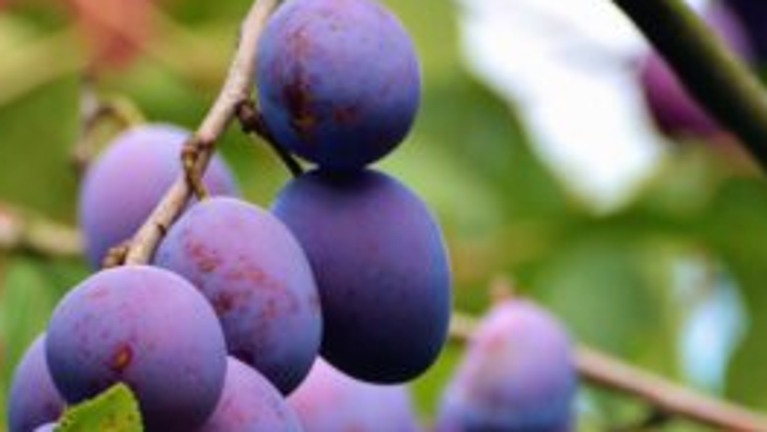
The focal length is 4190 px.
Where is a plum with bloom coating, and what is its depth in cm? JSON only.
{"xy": [336, 77], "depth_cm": 71.8}
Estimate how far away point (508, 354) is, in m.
0.98
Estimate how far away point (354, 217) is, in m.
0.74
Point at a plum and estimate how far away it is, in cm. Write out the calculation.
Position in the image: (371, 270)
Edge pixels: (333, 173), (412, 378)
Span in pixels = √((412 − 333)² + (378 − 173)²) = 220 px
Physical span ≈ 3.9 cm
Distance = focal length × physical span ÷ span in pixels = 4190 × 3.9 ÷ 220 = 74.3 cm
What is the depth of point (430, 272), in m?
0.74
